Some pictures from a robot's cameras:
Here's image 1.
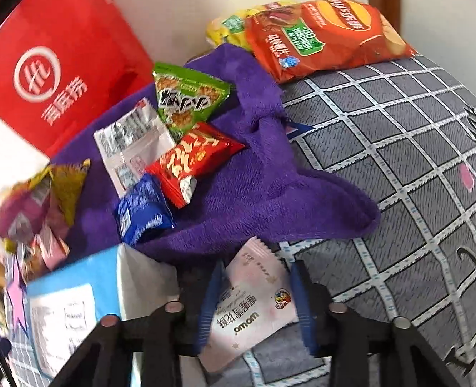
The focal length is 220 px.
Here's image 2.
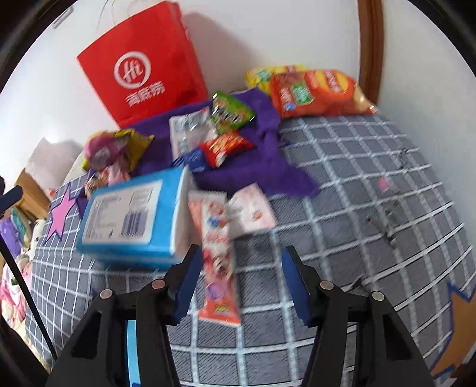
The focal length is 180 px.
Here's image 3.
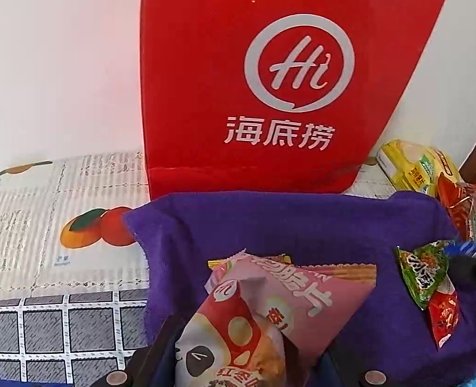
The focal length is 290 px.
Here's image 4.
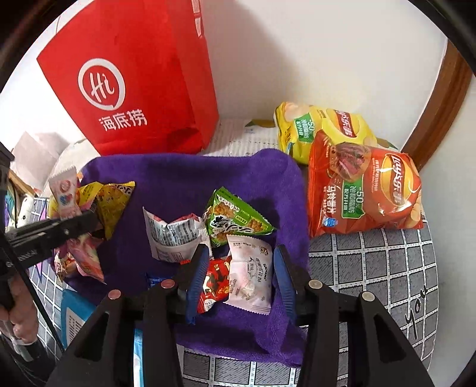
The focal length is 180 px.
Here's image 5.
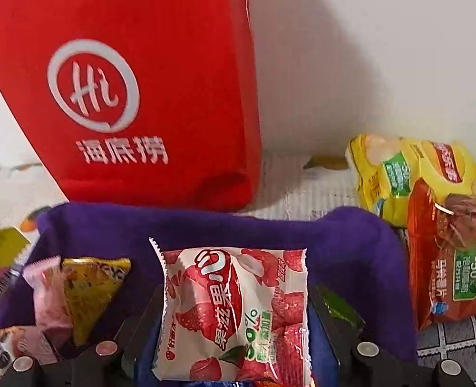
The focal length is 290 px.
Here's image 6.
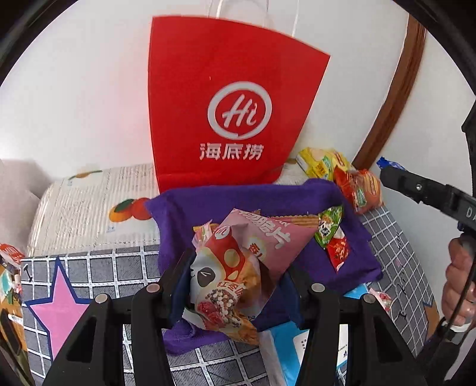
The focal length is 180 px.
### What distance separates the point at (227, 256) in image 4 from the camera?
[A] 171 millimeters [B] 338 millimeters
[A] 171 millimeters

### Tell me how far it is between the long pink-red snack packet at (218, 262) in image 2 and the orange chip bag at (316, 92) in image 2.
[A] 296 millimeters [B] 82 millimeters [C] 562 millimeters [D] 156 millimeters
[A] 296 millimeters

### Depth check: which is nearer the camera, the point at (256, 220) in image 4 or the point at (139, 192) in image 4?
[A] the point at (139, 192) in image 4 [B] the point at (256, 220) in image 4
[B] the point at (256, 220) in image 4

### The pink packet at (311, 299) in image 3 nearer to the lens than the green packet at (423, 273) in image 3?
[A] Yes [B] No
[A] Yes

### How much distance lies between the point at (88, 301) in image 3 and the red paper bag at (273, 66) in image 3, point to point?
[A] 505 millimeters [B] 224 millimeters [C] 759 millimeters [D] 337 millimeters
[B] 224 millimeters

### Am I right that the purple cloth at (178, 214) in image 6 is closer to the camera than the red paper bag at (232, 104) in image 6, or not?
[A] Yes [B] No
[B] No

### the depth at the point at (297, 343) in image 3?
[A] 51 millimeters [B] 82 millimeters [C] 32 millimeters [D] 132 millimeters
[B] 82 millimeters

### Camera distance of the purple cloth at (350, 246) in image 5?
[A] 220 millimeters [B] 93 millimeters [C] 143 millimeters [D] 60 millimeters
[A] 220 millimeters

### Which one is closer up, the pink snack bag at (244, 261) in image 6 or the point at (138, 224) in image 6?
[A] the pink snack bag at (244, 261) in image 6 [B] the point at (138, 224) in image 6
[A] the pink snack bag at (244, 261) in image 6

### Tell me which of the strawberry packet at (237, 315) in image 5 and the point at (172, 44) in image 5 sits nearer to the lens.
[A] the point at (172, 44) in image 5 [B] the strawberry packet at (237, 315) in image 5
[B] the strawberry packet at (237, 315) in image 5

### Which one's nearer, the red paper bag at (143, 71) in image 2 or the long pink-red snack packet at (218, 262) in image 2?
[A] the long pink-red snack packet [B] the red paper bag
[A] the long pink-red snack packet

